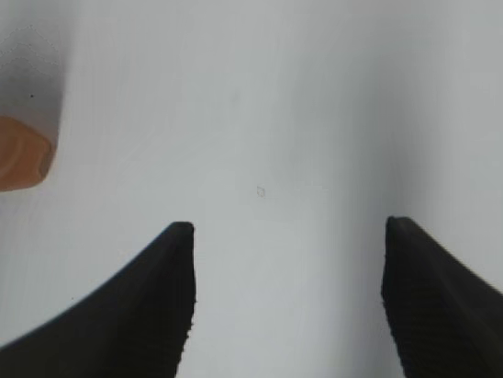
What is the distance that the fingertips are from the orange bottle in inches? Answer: 11.2
